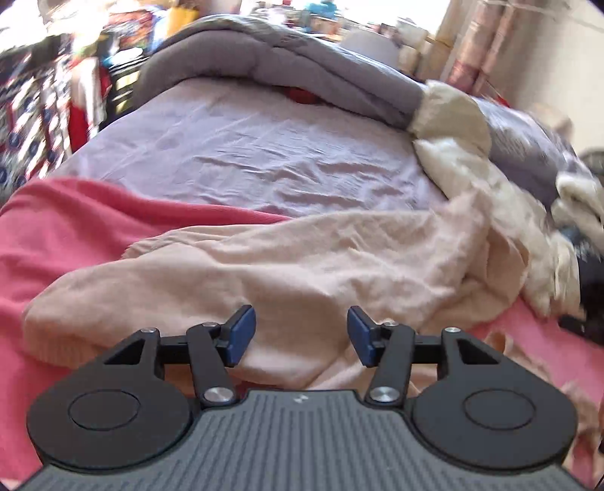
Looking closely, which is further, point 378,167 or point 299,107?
point 299,107

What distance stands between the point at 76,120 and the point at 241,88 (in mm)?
1000

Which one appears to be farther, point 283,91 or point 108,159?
point 283,91

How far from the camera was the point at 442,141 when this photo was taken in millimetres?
552

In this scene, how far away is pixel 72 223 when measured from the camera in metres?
0.195

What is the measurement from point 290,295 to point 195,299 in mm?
60

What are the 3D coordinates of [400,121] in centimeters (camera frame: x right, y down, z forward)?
(26.8, -34.6, 69.6)

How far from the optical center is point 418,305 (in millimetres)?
223

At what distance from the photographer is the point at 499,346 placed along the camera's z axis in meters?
0.238

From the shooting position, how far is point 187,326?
0.436 feet

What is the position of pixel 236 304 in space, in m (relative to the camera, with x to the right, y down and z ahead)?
(-0.039, 0.034, 0.157)

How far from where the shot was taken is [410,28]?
156.3cm

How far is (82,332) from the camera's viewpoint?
0.114 metres

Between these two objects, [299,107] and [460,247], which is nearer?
[460,247]

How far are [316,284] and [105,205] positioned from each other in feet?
0.689

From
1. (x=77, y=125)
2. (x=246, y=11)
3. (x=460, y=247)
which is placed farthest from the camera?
(x=246, y=11)

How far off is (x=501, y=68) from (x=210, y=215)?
8.032 feet

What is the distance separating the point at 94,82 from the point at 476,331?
1.624 m

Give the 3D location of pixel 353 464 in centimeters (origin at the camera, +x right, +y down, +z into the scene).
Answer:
(0.9, 3.9, 3.9)

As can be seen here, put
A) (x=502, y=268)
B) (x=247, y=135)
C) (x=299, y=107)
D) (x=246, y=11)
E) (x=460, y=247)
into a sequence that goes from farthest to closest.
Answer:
(x=246, y=11)
(x=299, y=107)
(x=247, y=135)
(x=502, y=268)
(x=460, y=247)

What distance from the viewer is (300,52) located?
1.945ft

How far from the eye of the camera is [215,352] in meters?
0.082

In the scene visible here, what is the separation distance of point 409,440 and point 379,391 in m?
0.018
